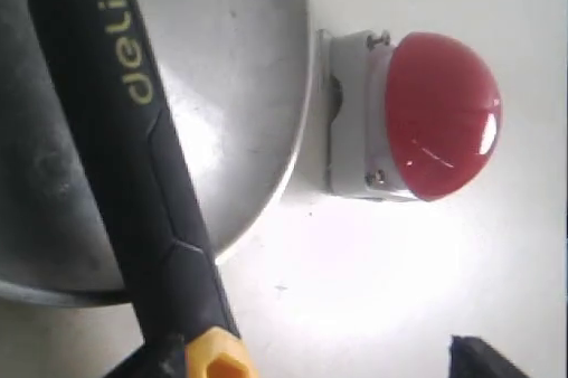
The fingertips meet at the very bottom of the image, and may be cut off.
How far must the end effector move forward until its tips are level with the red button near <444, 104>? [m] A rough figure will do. 0.17 metres
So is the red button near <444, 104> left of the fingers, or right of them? right
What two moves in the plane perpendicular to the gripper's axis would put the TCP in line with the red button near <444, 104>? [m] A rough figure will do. right 0.06 metres, up 0.03 metres
